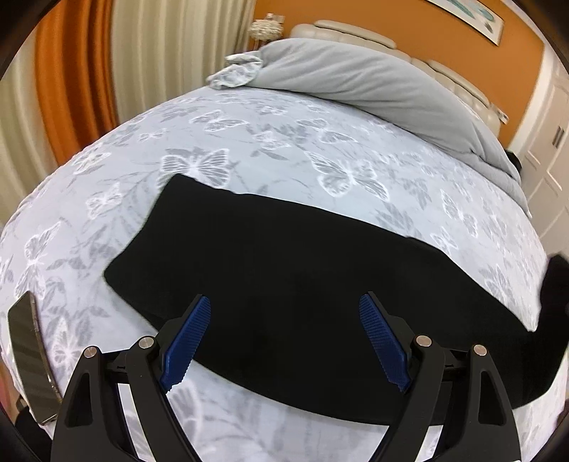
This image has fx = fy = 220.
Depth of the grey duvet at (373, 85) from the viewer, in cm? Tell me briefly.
58.3 centimeters or so.
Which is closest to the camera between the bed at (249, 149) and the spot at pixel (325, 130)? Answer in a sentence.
The bed at (249, 149) is the nearer one.
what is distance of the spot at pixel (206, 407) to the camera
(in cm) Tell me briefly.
13.3 centimeters.
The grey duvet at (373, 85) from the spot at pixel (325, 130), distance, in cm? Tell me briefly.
~34.5 centimeters
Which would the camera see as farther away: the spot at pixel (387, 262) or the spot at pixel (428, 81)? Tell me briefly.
Looks like the spot at pixel (428, 81).
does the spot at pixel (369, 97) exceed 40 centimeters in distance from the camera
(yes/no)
yes
